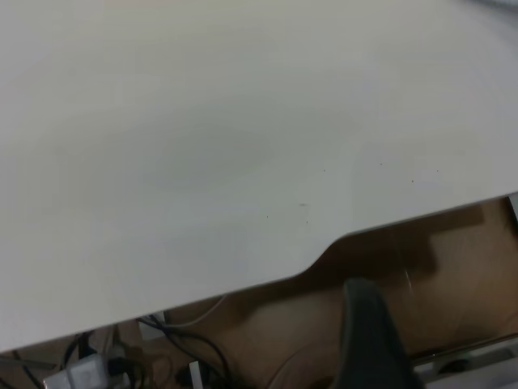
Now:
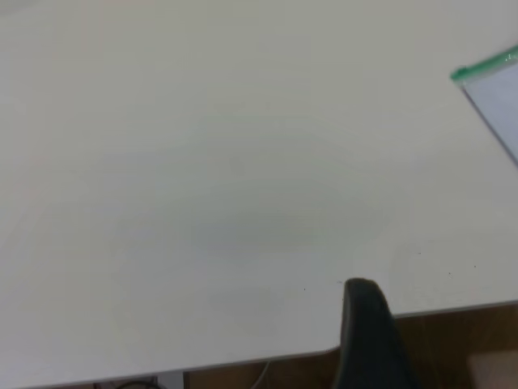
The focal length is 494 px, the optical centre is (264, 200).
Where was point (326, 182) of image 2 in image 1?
[276, 98]
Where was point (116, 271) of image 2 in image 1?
[61, 222]
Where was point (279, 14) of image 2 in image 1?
out of view
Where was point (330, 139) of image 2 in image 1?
[276, 47]
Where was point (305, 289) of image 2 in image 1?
[266, 217]
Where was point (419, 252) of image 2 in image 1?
[379, 162]
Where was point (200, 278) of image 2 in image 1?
[153, 219]
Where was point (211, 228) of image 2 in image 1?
[158, 164]
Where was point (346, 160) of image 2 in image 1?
[295, 70]
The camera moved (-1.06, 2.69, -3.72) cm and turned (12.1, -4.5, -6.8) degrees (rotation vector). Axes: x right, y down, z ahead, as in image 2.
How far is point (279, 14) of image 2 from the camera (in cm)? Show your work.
In image 1: out of view, so can't triangulate
Depth by eye ~ 63.9 cm
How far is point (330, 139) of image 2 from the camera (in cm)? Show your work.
In image 1: (276, 47)
Lens distortion: small
Without the rotation = (276, 47) rotated by (-12.1, 4.5, 6.8) degrees = (325, 160)
Disparity in y = 160 - 139 = 21 px
Pixels from centre = 160 - 200 = -40 px
Depth = (focal length * move down - pixels from centre * move ahead) / disparity = (494 * 2.69 - (-40) * (-3.72)) / 21 = (1328.86 - 148.8) / 21 = 1180.06 / 21 = 56.2 cm
